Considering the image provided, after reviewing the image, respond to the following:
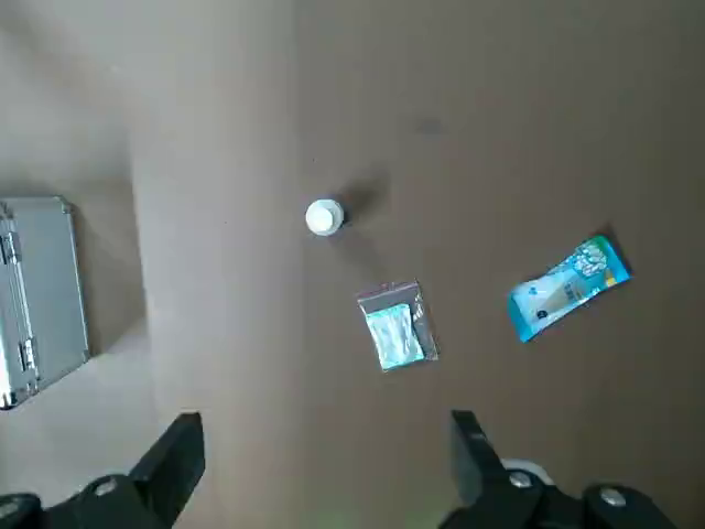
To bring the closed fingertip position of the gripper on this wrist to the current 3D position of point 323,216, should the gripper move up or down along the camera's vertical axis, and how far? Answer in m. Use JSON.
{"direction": "up", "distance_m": 0.115}

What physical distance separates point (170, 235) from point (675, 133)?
715mm

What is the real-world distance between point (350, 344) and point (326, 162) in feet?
0.872

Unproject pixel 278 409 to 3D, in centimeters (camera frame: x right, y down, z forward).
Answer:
(-11.7, 22.1, 65.7)

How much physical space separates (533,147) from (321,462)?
56.5cm

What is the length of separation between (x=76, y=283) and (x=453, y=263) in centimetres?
54.7

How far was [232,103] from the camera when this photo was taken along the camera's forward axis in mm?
581

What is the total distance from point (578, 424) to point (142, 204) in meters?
0.728

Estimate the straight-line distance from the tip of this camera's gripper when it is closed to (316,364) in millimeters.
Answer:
498

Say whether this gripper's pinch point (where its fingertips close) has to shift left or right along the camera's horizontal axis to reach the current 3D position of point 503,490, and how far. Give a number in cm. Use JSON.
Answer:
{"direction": "right", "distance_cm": 4.1}

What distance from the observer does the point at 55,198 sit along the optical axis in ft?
1.930

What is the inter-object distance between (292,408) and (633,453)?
531mm

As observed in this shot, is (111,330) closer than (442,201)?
No

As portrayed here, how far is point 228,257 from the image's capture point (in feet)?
2.028

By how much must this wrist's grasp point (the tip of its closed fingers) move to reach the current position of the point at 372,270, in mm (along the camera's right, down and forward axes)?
(36, -49, 460)

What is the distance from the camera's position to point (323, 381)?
0.647 meters

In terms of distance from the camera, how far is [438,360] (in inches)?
25.03

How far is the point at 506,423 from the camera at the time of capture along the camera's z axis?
25.60 inches

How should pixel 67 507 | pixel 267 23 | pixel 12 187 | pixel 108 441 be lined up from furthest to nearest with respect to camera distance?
pixel 108 441 → pixel 12 187 → pixel 267 23 → pixel 67 507

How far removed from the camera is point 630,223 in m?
0.594

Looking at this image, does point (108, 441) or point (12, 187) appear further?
point (108, 441)

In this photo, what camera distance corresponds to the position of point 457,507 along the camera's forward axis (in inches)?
26.57

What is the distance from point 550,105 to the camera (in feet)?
1.873

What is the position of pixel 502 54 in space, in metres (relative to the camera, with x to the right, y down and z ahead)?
(0.197, -0.281, 0.562)

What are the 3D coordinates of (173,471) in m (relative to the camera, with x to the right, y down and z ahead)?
(-0.050, 0.056, 0.116)

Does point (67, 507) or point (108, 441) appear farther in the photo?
point (108, 441)

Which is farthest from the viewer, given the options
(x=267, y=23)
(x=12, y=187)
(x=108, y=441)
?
(x=108, y=441)
